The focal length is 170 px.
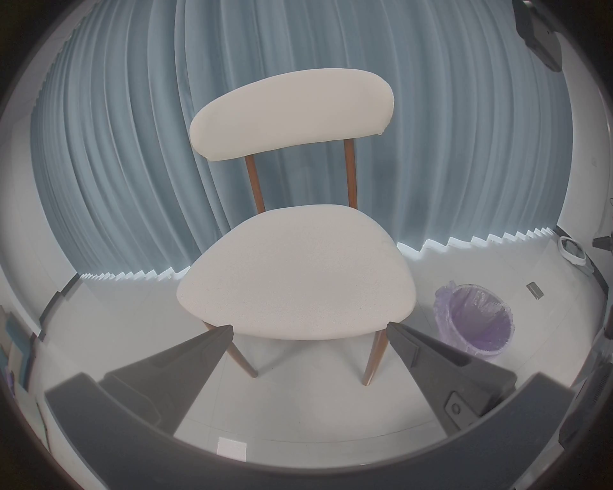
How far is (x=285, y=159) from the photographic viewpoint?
62.6cm

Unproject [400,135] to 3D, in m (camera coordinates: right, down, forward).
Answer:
(0.353, -0.413, 0.496)

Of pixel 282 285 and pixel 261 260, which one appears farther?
pixel 261 260

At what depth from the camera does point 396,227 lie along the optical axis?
74.5 cm

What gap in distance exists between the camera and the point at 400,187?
2.022 feet

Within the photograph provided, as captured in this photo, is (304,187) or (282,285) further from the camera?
(304,187)

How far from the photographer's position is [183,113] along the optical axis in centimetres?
42.1

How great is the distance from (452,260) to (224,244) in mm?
1114

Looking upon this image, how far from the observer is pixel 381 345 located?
0.852 ft

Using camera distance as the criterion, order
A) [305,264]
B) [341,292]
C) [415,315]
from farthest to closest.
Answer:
[415,315] > [305,264] > [341,292]

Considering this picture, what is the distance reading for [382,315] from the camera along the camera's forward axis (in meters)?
0.17

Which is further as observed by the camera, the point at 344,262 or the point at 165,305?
the point at 165,305

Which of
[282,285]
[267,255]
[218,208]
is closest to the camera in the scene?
[282,285]

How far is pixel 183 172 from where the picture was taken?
0.60 meters

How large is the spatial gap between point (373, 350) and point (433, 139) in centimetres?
80.6

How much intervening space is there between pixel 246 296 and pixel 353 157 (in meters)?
0.43

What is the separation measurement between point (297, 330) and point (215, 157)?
0.44 m

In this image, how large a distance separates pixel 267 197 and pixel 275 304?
550 millimetres

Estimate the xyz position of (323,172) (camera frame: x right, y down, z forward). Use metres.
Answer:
(0.075, -0.316, 0.673)

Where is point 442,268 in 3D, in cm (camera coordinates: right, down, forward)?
(73.6, 12.4, 73.6)

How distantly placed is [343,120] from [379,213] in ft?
1.75

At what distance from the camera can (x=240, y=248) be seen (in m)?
0.33

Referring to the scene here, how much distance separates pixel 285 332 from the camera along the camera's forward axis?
0.18m
